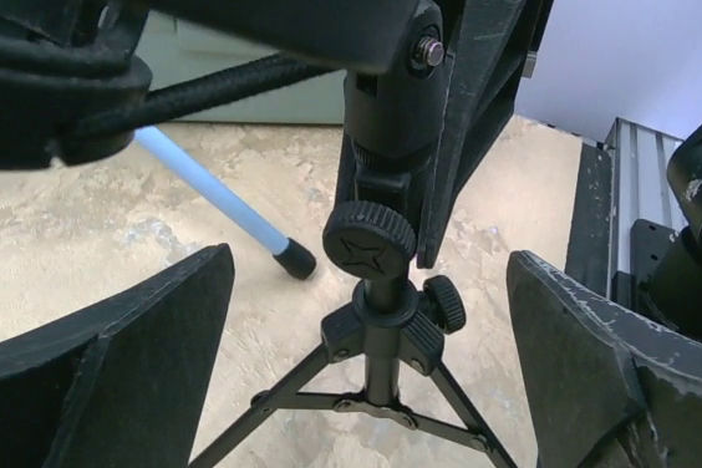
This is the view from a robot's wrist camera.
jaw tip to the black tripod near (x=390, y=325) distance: 3.5 cm
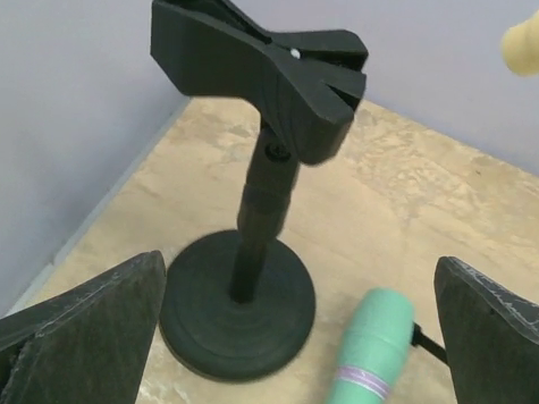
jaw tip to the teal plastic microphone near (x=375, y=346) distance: 18.6 cm
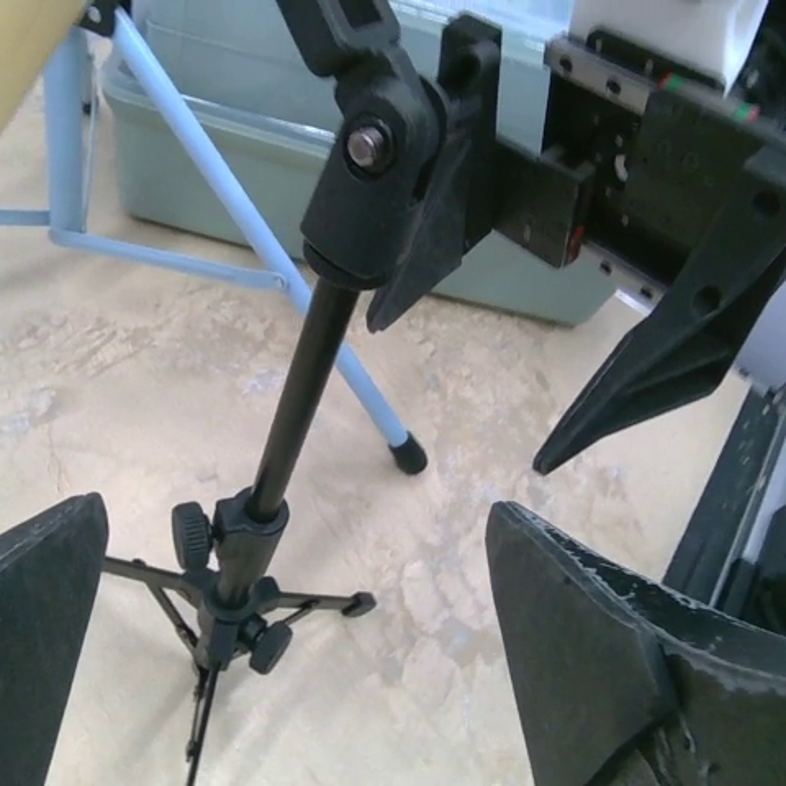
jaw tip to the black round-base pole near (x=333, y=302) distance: 4.7 cm
